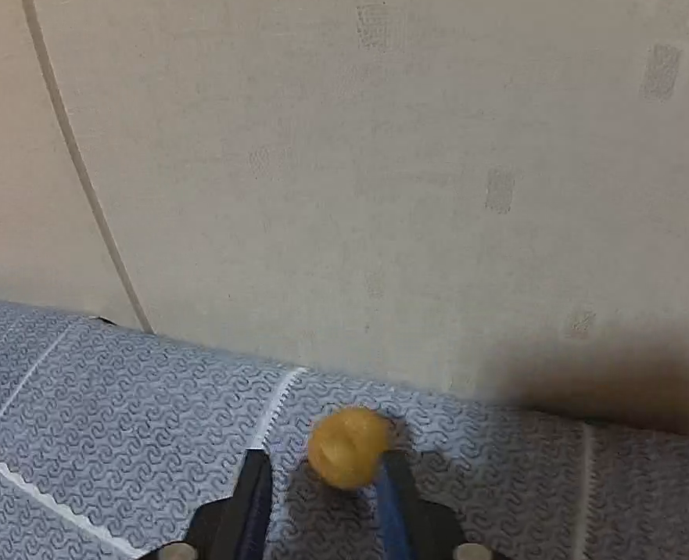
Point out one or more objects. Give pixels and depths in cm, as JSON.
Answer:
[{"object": "cream patterned wall", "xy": [412, 102], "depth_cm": 11.2}, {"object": "small round yellow-brown fruit", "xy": [349, 446], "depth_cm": 12.9}]

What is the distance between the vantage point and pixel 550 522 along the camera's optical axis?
0.126 metres

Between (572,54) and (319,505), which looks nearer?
(572,54)

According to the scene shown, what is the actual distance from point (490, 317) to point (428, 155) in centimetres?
5.7

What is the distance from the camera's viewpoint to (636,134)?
0.320ft

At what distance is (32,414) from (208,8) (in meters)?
0.164

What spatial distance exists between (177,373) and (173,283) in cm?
3.6

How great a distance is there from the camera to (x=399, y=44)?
0.103 metres

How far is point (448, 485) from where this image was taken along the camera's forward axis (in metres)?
0.138

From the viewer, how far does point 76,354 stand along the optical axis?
0.185 meters

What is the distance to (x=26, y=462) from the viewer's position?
0.477 feet

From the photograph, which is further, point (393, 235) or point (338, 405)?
point (338, 405)

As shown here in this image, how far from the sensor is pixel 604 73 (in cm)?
9.1

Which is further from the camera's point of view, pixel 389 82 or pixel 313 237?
pixel 313 237

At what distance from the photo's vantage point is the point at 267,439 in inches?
6.06

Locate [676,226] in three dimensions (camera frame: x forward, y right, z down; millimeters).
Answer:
(107, 89, -17)

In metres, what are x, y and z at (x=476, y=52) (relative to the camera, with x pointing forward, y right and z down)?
(0.099, 0.030, -0.053)

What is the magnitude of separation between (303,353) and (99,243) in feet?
0.315
